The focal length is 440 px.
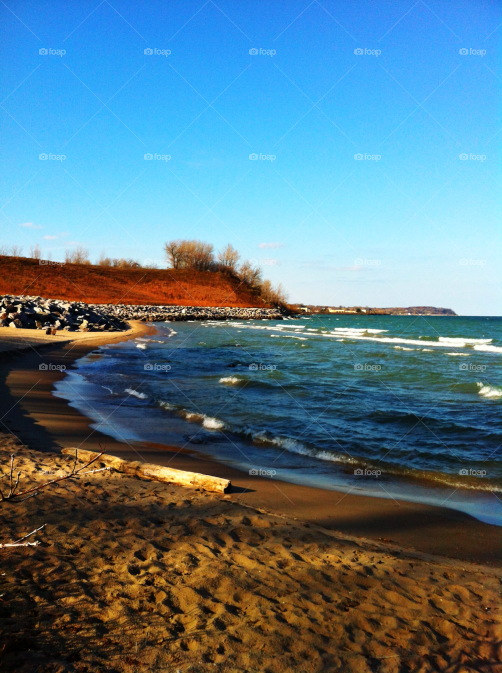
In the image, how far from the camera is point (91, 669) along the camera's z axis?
2400 mm

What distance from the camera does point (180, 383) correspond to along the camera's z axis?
14.8m

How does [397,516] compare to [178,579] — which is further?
[397,516]

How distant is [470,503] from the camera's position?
6.19m

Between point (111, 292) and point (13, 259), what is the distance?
1391 centimetres

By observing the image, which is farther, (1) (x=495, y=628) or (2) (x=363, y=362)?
(2) (x=363, y=362)

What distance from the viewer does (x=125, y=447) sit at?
770 centimetres

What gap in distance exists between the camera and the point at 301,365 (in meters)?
19.6

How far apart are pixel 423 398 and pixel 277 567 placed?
10.5 metres

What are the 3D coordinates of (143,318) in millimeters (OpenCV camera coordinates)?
(-11597, -1904, 47719)

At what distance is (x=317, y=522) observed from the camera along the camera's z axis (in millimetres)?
5070

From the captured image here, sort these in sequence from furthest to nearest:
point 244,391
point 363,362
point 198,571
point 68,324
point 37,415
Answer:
point 68,324
point 363,362
point 244,391
point 37,415
point 198,571

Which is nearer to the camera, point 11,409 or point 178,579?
point 178,579

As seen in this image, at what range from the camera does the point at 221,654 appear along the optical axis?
2619 millimetres

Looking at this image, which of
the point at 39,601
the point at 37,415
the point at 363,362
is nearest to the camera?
the point at 39,601

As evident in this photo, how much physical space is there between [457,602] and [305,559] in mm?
1247

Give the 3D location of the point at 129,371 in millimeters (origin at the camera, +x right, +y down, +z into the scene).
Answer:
(-4528, 1303, 16453)

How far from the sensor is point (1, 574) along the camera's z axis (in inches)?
125

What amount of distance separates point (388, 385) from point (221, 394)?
598cm

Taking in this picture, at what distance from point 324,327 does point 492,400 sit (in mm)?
43141

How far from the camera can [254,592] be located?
3.32 meters

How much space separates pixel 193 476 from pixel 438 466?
14.7 ft

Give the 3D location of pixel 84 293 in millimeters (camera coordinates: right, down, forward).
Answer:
(-23355, -6005, 61844)
